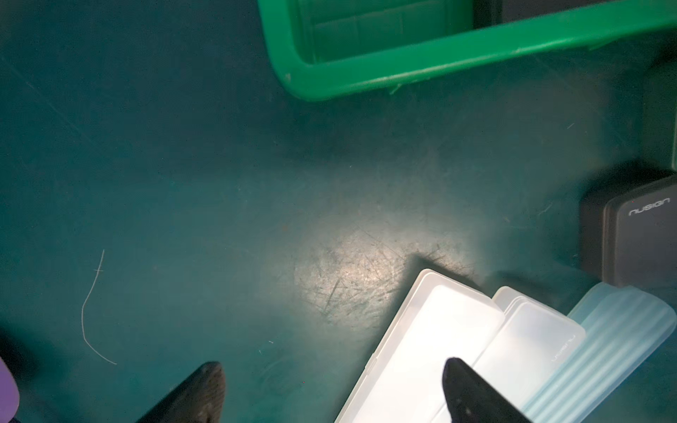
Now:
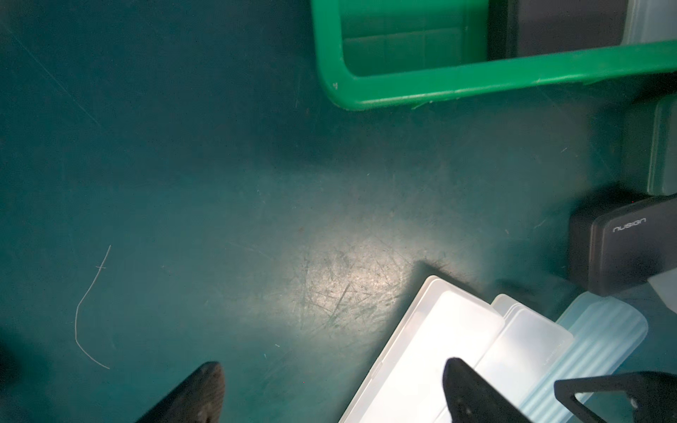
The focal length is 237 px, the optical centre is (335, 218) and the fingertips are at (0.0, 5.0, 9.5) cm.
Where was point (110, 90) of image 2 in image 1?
[89, 98]
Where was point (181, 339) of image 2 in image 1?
[179, 337]
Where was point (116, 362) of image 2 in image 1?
[123, 359]
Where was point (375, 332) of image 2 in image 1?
[369, 328]
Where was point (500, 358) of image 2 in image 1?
[501, 355]
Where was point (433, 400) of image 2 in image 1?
[431, 396]
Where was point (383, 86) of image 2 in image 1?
[339, 73]
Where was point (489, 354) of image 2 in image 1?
[489, 350]
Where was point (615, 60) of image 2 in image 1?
[620, 16]
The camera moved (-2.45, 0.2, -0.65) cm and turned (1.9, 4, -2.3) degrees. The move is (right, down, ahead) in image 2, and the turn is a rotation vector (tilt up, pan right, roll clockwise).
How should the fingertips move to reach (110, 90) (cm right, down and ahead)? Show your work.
In image 1: (89, 98)
Lens distortion: small
With the camera's turn undone = (89, 98) rotated by (-1.9, -4, 2.3) degrees = (62, 88)
Parallax in x = 62 - 110 = -48 px
Pixels from centre = 62 - 335 = -273 px
Depth = (focal length × move right - pixels from centre × move ahead) / parallax = (237 × (-2.45) - (-273) × (-0.65)) / (-48) = (-580.65 - 177.45) / (-48) = -758.1 / (-48) = 15.8 cm
Right of the camera ≈ -15.0 cm
Down from the camera ≈ -8.1 cm
From the fingertips = (right, down, depth) - fingertips = (-15.0, -8.1, 15.8) - (0.0, 5.0, 9.5) = (-15.0, -13.1, 6.3) cm
Between the fingers? no
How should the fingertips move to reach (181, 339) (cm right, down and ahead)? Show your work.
In image 1: (179, 337)
Lens distortion: small
With the camera's turn undone = (179, 337) rotated by (-1.9, -4, 2.3) degrees = (146, 346)
Parallax in x = 146 - 181 = -35 px
Pixels from centre = 146 - 335 = -189 px
Depth = (focal length × move right - pixels from centre × move ahead) / parallax = (237 × (-2.45) - (-189) × (-0.65)) / (-35) = (-580.65 - 122.85) / (-35) = -703.5 / (-35) = 20.1 cm
Right of the camera ≈ -13.1 cm
Down from the camera ≈ 9.6 cm
From the fingertips = (right, down, depth) - fingertips = (-13.1, 9.6, 20.1) - (0.0, 5.0, 9.5) = (-13.1, 4.6, 10.6) cm
Between the fingers? no
